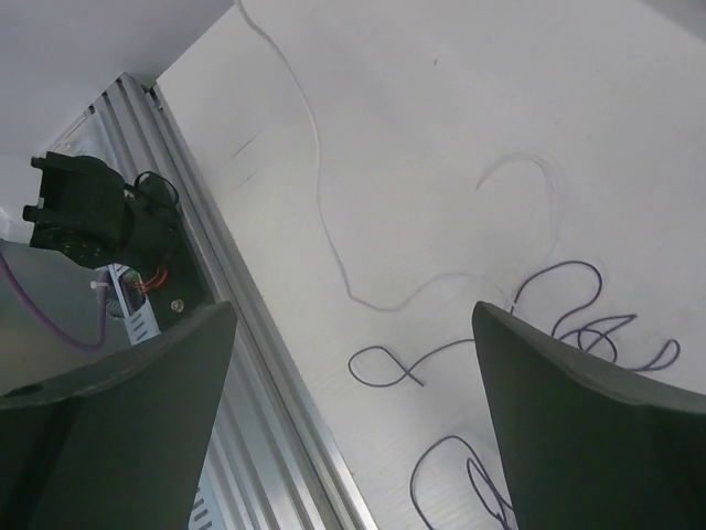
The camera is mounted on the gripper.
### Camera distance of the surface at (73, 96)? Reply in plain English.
From where the picture was taken, the surface at (73, 96) is about 612 mm away.

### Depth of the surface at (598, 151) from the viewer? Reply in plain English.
The surface at (598, 151) has a depth from the camera of 333 mm.

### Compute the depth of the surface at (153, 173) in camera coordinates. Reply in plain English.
The camera's distance to the surface at (153, 173) comes out to 517 mm.

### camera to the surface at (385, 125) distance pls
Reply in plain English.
In this image, the depth of the surface at (385, 125) is roughly 418 mm.

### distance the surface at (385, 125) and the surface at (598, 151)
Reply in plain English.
The vector from the surface at (385, 125) to the surface at (598, 151) has a length of 188 mm.

